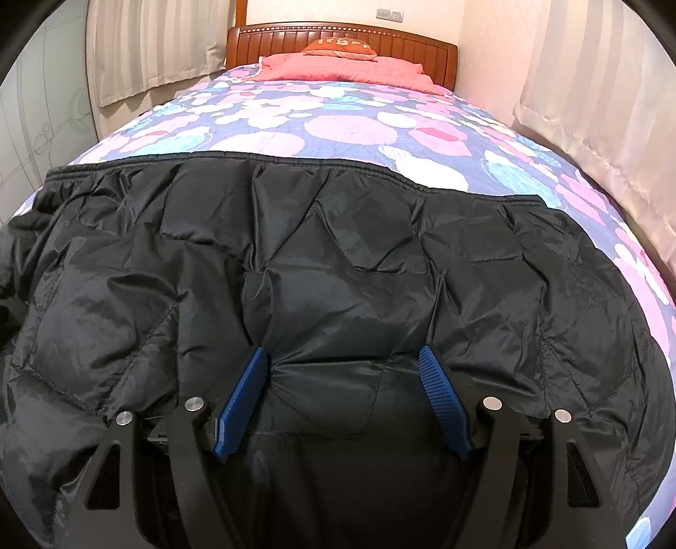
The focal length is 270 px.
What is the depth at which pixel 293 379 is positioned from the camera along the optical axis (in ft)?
0.34

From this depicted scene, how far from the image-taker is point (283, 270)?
0.13 m

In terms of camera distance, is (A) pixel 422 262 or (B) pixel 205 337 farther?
(A) pixel 422 262

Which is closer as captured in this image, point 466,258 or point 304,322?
point 304,322

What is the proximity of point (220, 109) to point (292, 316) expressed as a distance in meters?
0.64

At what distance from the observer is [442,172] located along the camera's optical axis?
0.31m

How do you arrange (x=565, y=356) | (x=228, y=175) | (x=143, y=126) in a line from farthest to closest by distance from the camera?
(x=143, y=126)
(x=228, y=175)
(x=565, y=356)

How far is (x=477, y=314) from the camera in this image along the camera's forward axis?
0.11m

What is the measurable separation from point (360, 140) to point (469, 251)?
28.5 cm

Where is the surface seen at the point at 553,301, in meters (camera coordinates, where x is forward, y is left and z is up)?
(0.114, -0.121, -0.014)

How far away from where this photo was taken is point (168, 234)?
0.461 ft

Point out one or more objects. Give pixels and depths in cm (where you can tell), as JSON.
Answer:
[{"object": "wooden headboard", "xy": [338, 31]}, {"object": "black quilted jacket", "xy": [340, 236], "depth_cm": 13.9}, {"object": "red pillow", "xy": [340, 66], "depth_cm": 95.6}]

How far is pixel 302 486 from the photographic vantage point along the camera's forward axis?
6.8 centimetres

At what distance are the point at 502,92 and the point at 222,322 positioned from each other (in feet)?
4.43

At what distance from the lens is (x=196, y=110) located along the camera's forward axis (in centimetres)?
53.6

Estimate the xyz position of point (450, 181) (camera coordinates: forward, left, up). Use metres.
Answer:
(0.293, -0.137, 0.116)

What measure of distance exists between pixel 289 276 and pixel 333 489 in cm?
9.2

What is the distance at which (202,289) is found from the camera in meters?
0.12
